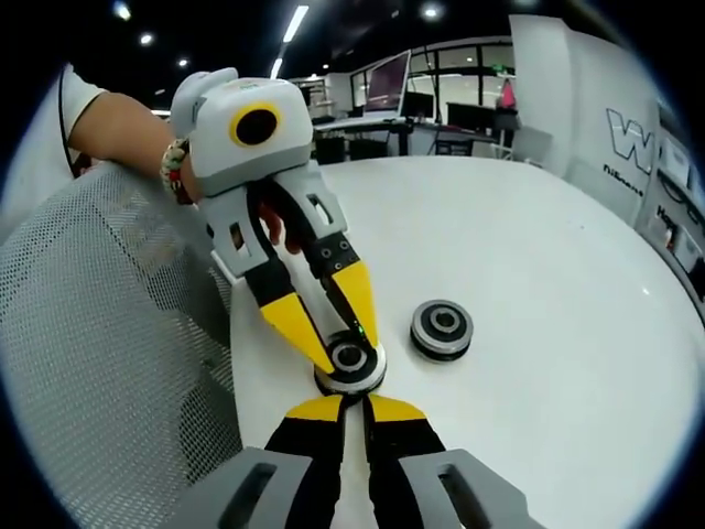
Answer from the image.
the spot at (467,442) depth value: 3.7 in.
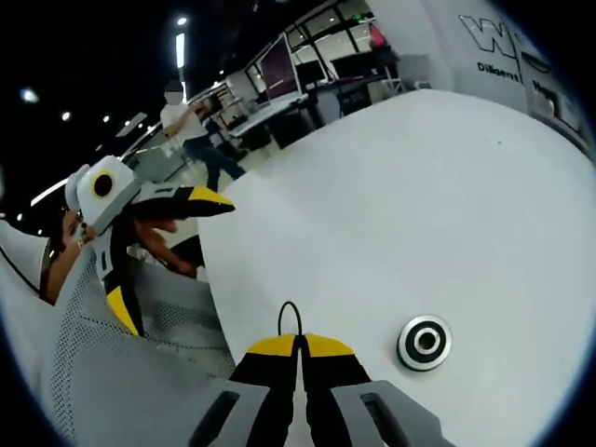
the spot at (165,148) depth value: 151.9 in.
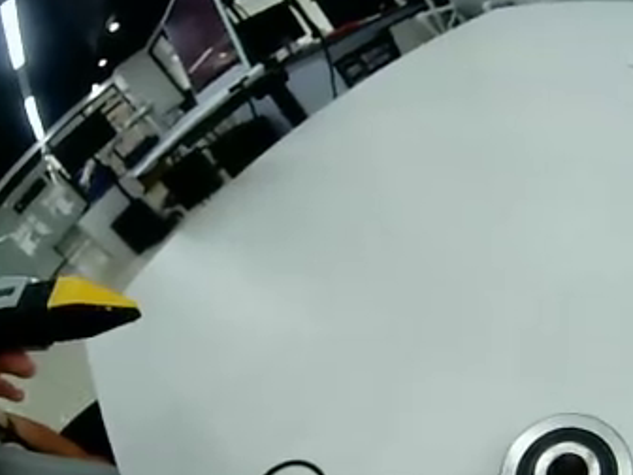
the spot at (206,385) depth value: 8.9 in.
